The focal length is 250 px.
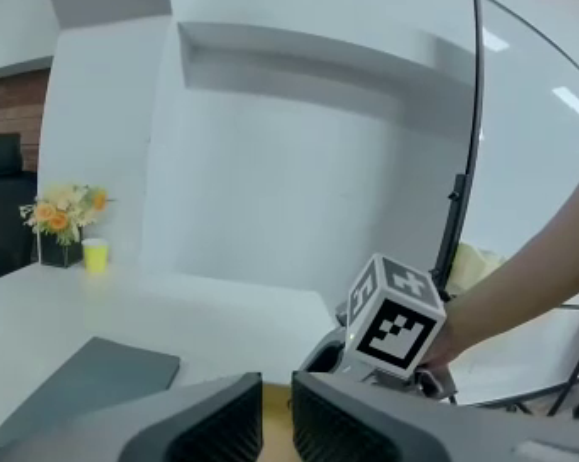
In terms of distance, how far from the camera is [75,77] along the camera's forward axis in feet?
1.814

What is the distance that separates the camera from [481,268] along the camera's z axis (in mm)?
515

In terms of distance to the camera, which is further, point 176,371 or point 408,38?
point 408,38

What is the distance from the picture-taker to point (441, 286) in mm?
612

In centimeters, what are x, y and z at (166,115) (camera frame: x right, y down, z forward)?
(-35.4, -34.3, 67.5)

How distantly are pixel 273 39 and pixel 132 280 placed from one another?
783 mm

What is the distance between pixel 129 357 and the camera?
29.7 cm

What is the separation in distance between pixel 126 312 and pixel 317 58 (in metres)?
0.895

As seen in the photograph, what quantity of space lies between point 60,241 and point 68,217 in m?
0.054

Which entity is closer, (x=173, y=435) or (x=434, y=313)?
(x=173, y=435)

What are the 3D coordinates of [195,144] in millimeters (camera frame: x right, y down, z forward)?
(-306, -289, 795)

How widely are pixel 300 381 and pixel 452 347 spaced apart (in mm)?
206

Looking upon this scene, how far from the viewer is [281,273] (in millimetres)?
888

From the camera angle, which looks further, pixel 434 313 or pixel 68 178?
pixel 68 178

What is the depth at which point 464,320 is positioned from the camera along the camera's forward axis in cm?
21.5

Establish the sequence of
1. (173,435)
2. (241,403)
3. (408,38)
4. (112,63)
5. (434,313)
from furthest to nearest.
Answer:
(408,38)
(112,63)
(434,313)
(241,403)
(173,435)

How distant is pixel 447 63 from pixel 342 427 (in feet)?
3.162

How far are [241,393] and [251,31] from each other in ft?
2.783

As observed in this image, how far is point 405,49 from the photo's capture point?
64.9 centimetres

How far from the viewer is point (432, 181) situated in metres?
0.875

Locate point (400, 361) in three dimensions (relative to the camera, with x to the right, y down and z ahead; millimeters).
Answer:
(93, 107, 189)

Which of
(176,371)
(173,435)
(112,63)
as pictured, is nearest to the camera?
(173,435)

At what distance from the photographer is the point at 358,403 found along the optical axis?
77mm
